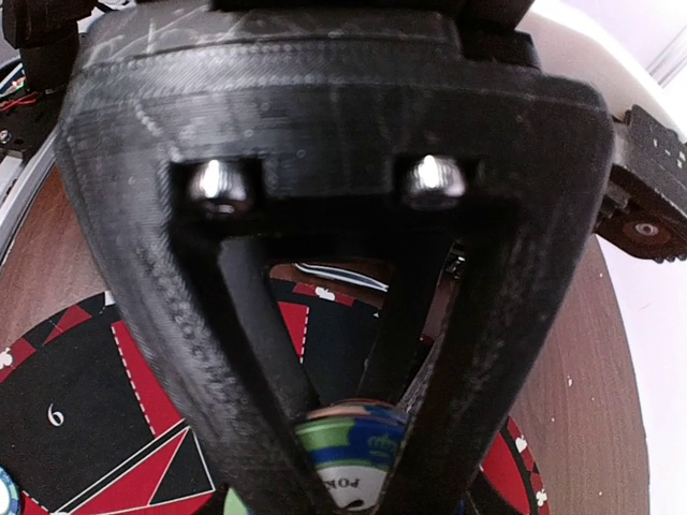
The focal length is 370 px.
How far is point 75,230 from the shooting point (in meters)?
0.220

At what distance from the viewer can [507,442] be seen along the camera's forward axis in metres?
0.263

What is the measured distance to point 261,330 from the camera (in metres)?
0.089

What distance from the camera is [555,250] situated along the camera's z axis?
1.42 inches

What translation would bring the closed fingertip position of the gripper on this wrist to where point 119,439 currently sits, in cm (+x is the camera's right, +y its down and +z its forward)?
(-13.8, 5.6, 7.7)

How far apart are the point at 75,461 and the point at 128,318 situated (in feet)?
0.702

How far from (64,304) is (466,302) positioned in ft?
0.843

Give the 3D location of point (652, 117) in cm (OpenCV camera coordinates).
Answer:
(7.3, -3.3, 6.2)

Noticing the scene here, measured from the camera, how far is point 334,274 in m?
0.277

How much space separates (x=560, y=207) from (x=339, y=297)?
0.244 meters

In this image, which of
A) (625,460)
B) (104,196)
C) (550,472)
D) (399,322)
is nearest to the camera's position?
(104,196)

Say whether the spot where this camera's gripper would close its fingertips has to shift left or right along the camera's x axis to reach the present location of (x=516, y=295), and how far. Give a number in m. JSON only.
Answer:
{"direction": "right", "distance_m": 0.017}

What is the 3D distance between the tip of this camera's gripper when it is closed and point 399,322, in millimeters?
39

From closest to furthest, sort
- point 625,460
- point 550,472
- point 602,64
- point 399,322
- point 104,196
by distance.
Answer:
point 104,196 < point 602,64 < point 399,322 < point 550,472 < point 625,460

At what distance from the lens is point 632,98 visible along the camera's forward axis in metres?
0.063

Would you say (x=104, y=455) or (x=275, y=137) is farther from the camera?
(x=104, y=455)

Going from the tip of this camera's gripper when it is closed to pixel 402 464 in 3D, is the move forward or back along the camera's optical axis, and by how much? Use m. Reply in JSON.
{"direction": "back", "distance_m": 0.046}

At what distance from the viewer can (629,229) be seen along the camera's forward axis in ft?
0.262

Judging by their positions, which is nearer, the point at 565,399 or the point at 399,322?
the point at 399,322

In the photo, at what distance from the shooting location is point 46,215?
0.702ft

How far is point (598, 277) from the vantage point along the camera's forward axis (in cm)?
44.7

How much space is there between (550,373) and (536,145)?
369mm

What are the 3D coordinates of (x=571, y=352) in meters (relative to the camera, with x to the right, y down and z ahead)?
(0.251, 0.111, 0.348)

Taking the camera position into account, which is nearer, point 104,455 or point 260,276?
point 260,276

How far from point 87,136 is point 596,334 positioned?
50.4 centimetres

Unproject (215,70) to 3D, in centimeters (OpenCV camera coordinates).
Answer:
(-1.2, -1.7, 2.9)

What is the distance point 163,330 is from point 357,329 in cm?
23.8
